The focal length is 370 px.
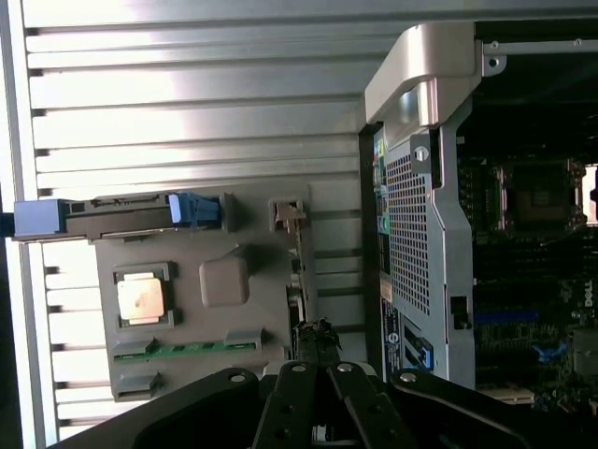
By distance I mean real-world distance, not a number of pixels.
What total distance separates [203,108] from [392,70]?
20.7cm

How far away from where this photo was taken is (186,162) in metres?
0.374

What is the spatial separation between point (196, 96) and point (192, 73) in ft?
0.078

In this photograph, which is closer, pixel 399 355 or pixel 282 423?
pixel 282 423

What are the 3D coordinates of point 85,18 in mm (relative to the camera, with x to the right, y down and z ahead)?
(-215, -212, 367)

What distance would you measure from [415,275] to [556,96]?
23.4 centimetres

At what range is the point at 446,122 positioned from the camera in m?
0.224

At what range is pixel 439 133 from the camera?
0.742 feet

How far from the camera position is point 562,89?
32.1 centimetres

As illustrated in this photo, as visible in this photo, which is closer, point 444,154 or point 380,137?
point 444,154

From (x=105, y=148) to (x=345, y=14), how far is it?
27.9cm

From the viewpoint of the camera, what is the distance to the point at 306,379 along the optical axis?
0.101 metres

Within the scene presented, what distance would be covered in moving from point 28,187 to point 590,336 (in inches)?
23.17

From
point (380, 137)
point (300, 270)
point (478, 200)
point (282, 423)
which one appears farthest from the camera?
point (478, 200)

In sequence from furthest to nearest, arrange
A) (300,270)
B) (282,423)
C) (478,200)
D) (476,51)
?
(478,200)
(300,270)
(476,51)
(282,423)

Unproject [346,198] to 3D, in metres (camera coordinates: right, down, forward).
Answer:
(0.049, -0.031, 0.379)

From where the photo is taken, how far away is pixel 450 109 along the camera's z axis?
0.698 ft

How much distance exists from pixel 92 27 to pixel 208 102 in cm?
13.9

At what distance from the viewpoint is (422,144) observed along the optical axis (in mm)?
225

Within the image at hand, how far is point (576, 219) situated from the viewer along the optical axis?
14.27 inches

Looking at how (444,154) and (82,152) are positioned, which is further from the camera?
(82,152)

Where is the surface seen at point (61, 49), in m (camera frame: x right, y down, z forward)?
(-0.240, -0.182, 0.368)

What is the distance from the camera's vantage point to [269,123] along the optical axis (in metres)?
0.374
